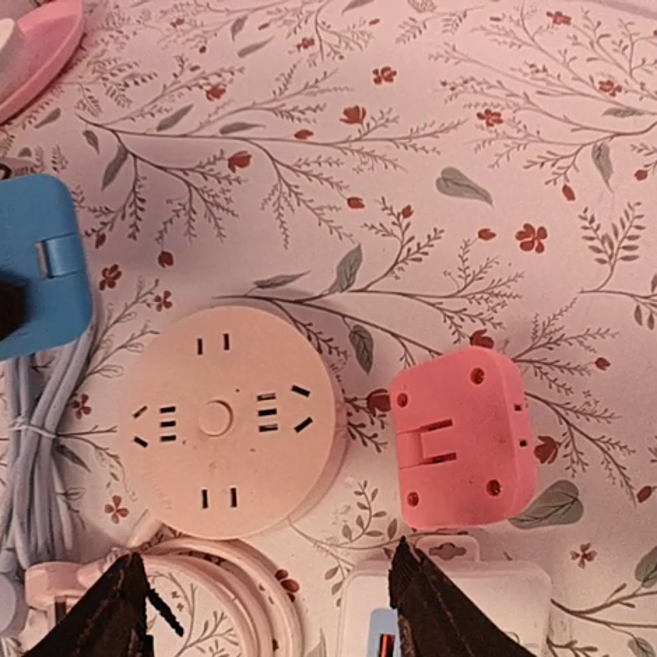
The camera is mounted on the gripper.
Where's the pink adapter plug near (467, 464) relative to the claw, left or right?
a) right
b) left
a

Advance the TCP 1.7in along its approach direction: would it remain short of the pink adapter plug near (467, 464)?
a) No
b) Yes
b

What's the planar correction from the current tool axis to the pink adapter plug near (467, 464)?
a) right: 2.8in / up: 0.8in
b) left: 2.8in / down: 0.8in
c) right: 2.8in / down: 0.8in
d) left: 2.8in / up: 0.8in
c

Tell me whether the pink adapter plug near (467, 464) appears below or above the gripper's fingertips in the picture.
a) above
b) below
a

